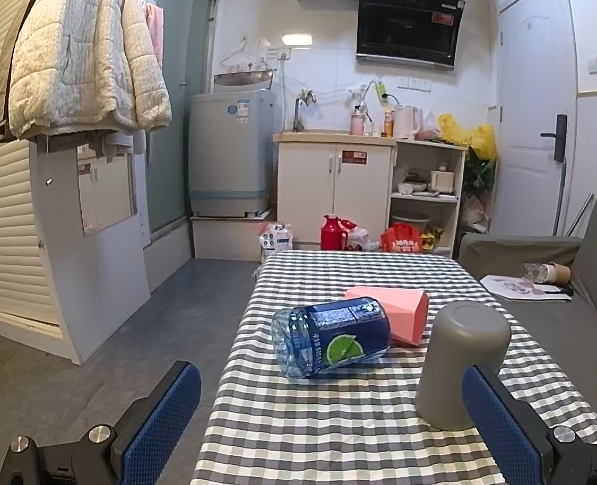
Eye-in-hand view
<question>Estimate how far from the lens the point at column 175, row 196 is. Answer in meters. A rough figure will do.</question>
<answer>Approximately 1.94 meters.</answer>
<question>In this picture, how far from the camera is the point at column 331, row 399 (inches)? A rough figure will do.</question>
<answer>11 inches, roughly.</answer>
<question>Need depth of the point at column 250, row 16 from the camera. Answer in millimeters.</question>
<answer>2107 millimeters.</answer>
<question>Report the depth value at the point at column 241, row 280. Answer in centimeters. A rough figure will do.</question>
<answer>Maybe 183 centimeters.</answer>
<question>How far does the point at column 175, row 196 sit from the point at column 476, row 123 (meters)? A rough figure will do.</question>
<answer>I'd say 2.22 meters.</answer>
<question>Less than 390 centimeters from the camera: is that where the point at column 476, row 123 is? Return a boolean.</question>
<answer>true</answer>
